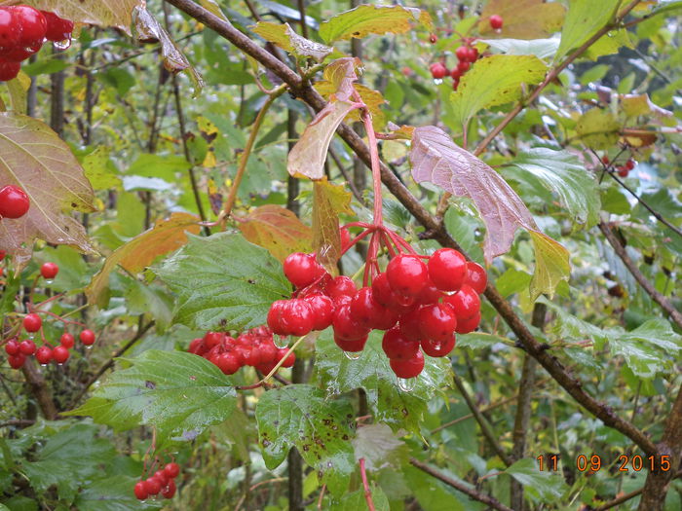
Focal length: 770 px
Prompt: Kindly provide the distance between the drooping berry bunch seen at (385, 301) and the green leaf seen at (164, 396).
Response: Estimated: 7.1 centimeters.

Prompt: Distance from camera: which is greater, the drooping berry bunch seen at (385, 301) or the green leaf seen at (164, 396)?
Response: It's the green leaf.

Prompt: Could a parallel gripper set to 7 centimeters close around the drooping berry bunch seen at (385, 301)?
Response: Yes.

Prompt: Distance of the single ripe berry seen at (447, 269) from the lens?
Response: It's about 16.9 centimeters away.

